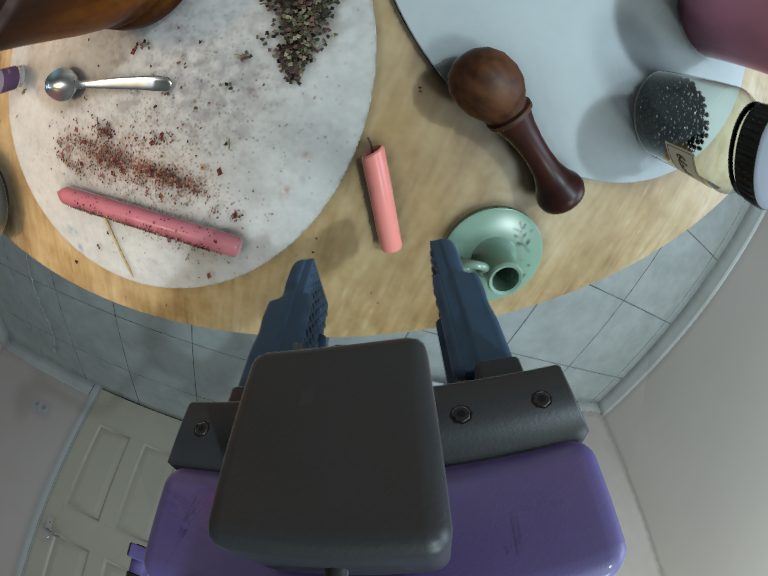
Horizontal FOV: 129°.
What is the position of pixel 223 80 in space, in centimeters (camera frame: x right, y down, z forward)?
(-10.2, -13.2, 17.3)

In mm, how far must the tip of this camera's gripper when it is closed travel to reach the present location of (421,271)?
113

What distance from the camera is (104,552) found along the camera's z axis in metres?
0.915

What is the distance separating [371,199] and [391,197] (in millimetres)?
13

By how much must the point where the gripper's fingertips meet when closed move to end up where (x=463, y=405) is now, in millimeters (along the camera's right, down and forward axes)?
(20, 31, -91)

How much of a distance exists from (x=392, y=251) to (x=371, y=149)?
0.072 metres

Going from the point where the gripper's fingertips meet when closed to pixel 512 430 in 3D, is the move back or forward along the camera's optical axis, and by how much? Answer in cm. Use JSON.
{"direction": "back", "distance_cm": 9.8}

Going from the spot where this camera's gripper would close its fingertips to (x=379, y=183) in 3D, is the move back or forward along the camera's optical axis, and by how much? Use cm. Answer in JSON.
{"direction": "forward", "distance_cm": 5.0}

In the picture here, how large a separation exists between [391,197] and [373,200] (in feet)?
0.039

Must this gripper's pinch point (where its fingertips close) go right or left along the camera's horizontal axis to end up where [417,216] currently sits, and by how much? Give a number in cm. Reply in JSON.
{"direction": "right", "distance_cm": 2.8}

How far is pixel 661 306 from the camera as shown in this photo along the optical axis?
4.238ft

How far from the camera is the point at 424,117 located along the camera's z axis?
19.8 cm

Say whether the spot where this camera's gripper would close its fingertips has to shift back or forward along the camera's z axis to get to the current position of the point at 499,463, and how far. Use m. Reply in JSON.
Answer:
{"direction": "back", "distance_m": 0.103}

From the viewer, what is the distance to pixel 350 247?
0.827 feet

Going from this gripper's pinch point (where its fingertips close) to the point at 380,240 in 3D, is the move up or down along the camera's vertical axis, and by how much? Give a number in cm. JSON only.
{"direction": "up", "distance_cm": 2.7}

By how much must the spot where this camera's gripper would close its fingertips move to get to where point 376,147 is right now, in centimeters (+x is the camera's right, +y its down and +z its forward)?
(-0.1, -8.4, 4.8)

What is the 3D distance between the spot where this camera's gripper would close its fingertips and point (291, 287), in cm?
4.2

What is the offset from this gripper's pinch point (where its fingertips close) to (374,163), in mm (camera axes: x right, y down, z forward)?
(-2, -70, 42)

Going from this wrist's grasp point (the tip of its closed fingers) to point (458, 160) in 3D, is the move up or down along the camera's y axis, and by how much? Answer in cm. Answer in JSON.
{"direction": "up", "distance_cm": 7.9}

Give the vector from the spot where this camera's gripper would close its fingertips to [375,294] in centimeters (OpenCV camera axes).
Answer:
(-0.3, 1.2, 12.0)
